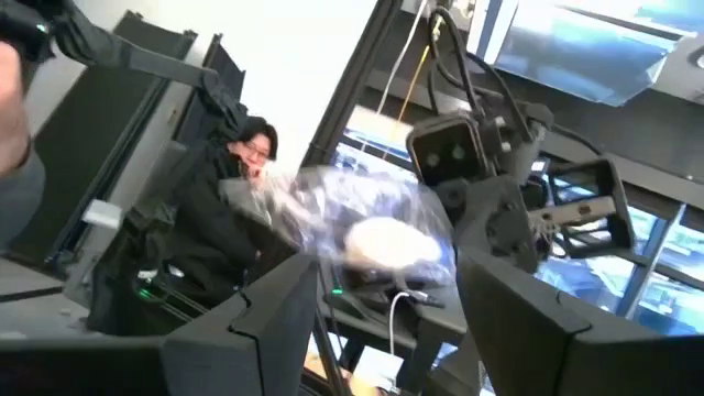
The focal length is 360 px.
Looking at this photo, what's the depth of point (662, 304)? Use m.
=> Around 2.7 m
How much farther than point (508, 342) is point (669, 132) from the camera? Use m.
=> Around 2.4 m
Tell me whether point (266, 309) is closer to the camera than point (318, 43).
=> Yes
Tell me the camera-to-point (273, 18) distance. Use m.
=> Around 1.7 m
